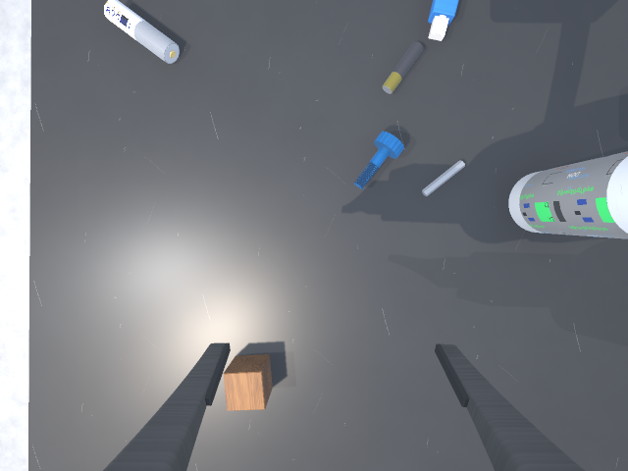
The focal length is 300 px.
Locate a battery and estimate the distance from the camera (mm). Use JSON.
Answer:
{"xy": [402, 67], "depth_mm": 249}

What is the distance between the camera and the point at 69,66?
0.276 m

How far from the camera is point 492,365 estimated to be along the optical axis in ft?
0.885

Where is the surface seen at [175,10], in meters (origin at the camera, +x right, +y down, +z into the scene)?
(-0.125, -0.203, 0.267)

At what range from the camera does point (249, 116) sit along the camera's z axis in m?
0.269

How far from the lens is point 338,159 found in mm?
267

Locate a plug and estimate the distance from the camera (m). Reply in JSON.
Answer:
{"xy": [441, 18], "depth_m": 0.243}

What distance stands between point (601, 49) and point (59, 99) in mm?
481

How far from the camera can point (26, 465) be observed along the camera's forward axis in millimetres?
1280

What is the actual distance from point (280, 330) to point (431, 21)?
0.992 ft

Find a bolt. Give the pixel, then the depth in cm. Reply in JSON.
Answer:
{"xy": [386, 149], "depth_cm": 24.8}

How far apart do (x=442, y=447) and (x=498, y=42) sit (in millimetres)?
365

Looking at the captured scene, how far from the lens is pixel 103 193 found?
281 mm

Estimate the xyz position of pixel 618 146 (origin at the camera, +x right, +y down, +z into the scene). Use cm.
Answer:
(25.9, -7.6, 25.3)

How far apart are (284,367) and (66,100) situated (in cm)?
32.3

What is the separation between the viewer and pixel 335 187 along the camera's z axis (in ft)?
0.881

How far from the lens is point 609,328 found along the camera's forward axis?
10.32 inches

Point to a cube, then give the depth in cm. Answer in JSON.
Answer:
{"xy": [248, 383], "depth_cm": 24.9}
